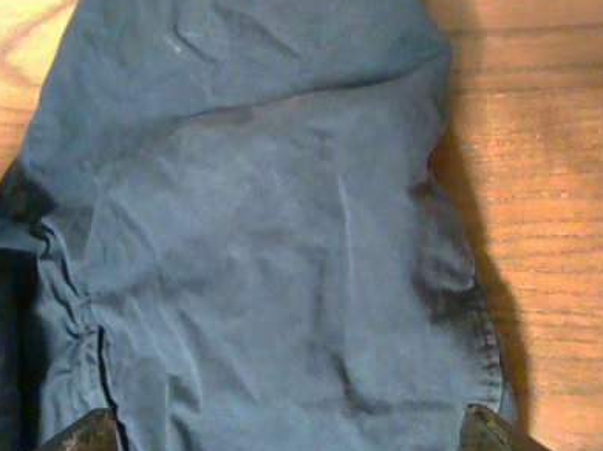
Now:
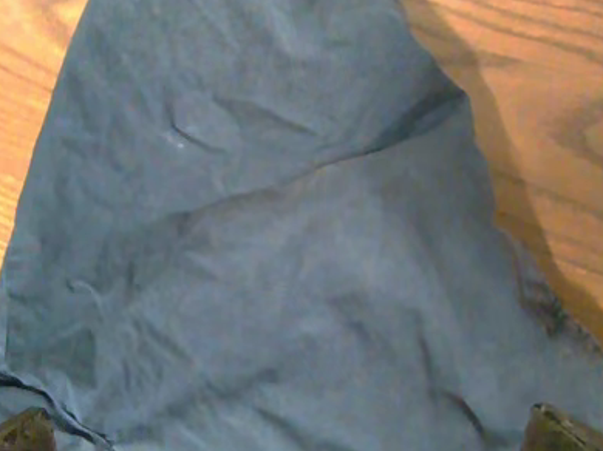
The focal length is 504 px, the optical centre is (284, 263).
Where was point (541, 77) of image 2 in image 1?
out of view
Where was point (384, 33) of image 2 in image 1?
out of view
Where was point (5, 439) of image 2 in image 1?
on the gripper
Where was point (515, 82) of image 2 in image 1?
out of view
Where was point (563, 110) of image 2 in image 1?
out of view
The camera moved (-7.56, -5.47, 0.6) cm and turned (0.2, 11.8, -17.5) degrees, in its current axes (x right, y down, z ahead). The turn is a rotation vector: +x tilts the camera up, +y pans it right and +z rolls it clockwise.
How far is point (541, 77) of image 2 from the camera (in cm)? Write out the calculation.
Same point in image 1: out of view, so can't triangulate
Estimated depth ≈ 26.1 cm
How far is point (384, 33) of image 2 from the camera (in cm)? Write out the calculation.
Same point in image 1: out of view, so can't triangulate
Estimated depth ≈ 28.2 cm
